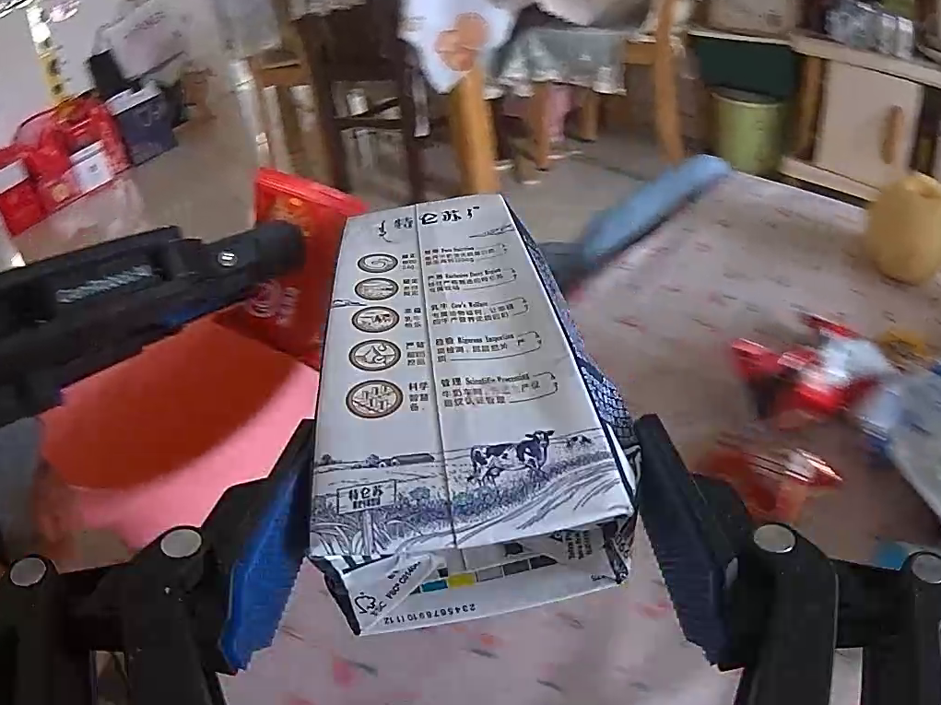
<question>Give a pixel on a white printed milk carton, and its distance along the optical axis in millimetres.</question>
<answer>464,385, 111 millimeters</answer>
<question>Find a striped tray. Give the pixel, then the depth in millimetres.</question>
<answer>no striped tray visible</answer>
